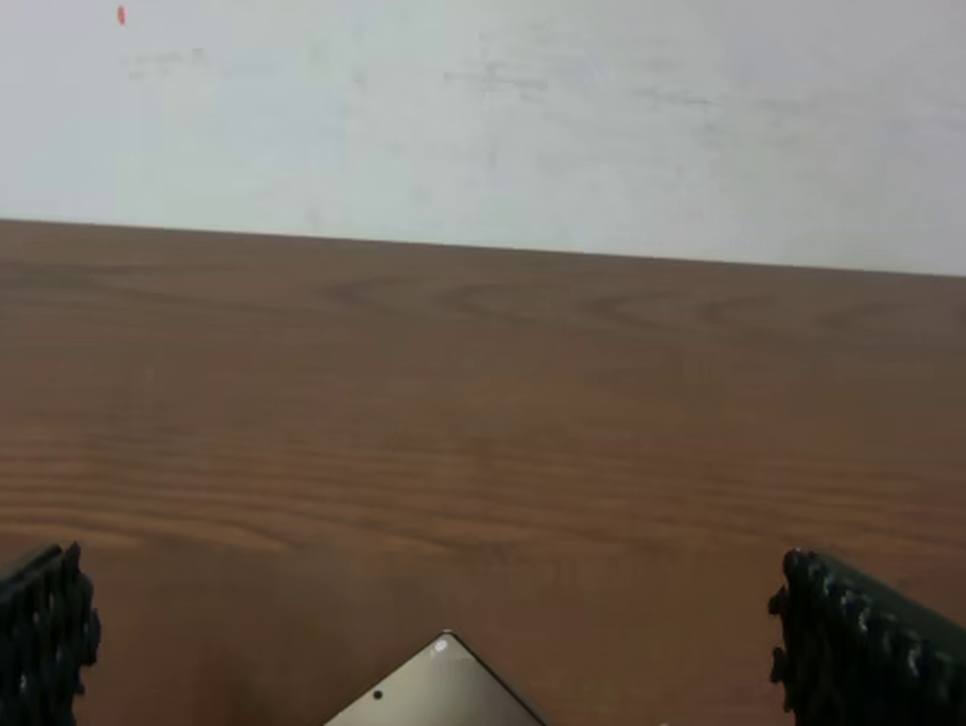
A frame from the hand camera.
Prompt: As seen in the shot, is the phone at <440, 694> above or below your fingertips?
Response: below

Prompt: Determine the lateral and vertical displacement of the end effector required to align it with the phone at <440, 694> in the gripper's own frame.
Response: 3 mm left, 155 mm down

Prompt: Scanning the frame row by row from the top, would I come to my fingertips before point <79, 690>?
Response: yes

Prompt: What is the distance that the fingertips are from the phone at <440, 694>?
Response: 186 mm

